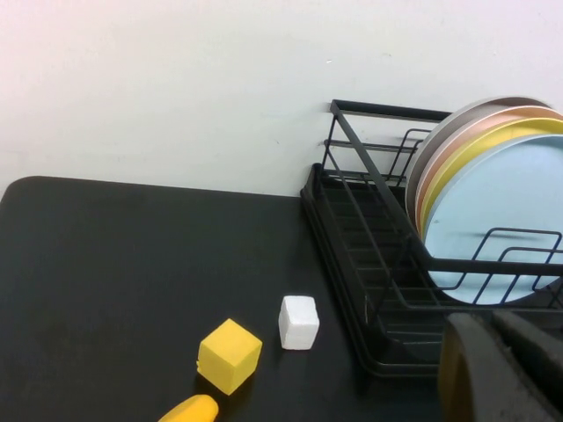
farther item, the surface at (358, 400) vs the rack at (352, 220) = The rack at (352, 220)
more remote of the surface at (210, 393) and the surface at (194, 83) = The surface at (194, 83)
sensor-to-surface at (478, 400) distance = 0.080 metres
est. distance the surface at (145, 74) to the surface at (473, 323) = 0.577 metres
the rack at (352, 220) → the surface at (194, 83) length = 0.261 metres
